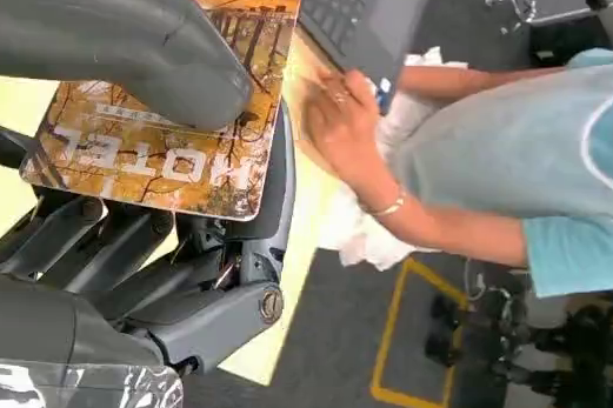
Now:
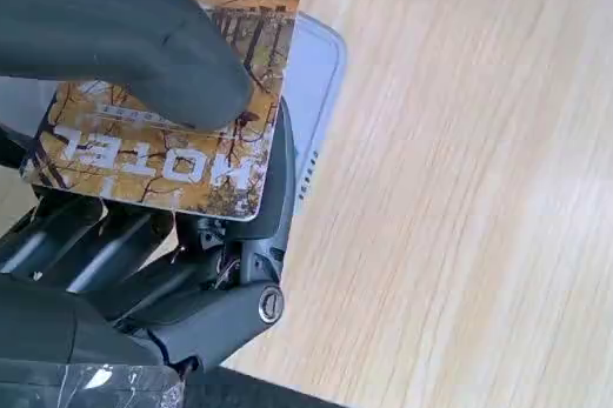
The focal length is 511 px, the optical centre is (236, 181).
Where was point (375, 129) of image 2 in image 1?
[25, 94]
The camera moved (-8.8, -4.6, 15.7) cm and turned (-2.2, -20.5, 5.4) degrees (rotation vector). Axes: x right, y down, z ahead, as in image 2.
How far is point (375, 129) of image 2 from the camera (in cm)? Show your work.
Same point in image 1: (25, 94)
Lens distortion: small
Without the rotation = (25, 94) rotated by (2.2, 20.5, -5.4) degrees = (210, 92)
Parallax in x = 210 - 375 = -165 px
Pixels from centre = 210 - 236 = -26 px
Depth = (focal length * move right - pixels from centre * move ahead) / parallax = (511 * (-8.8) - (-26) * 15.7) / (-165) = (-4496.8 - (-408.2)) / (-165) = -4088.6 / (-165) = 24.8 cm
